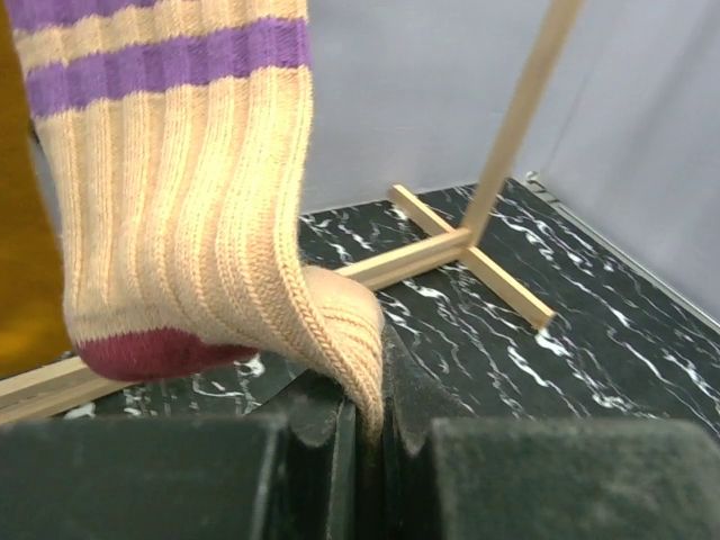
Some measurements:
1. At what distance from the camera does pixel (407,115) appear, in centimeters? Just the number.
61.2
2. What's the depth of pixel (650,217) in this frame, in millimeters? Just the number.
704
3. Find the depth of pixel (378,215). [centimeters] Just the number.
64.2
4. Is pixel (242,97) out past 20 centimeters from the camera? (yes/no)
no
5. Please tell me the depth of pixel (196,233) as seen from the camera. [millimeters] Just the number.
95
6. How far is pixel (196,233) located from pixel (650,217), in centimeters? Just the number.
76.9
